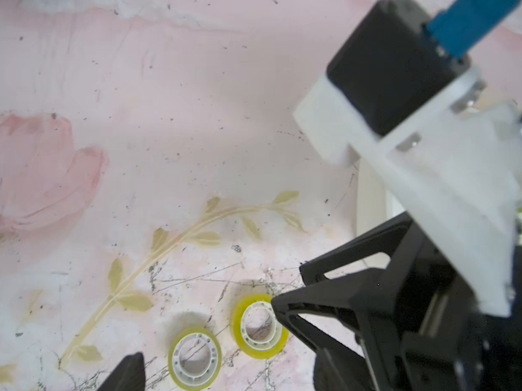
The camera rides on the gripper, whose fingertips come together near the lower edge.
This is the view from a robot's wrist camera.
<question>How much space is there between your fingertips and the yellow roll at pixel (267,348)? Round it.</question>
<answer>I'd put it at 15 cm.</answer>
